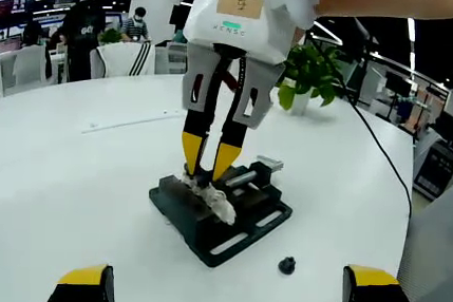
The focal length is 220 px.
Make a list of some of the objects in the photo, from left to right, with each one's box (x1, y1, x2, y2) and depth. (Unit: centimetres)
1. gray mesh chair: [90, 42, 155, 79], 88.0 cm
2. green potted plant: [98, 29, 121, 45], 232.9 cm
3. gray mesh chair: [155, 46, 170, 74], 108.2 cm
4. gray mesh chair: [167, 42, 187, 74], 288.1 cm
5. black computer monitor: [169, 4, 190, 30], 322.3 cm
6. green potted plant: [277, 45, 338, 115], 67.6 cm
7. small black knob: [278, 257, 296, 275], 21.4 cm
8. black computer monitor: [385, 72, 412, 97], 331.3 cm

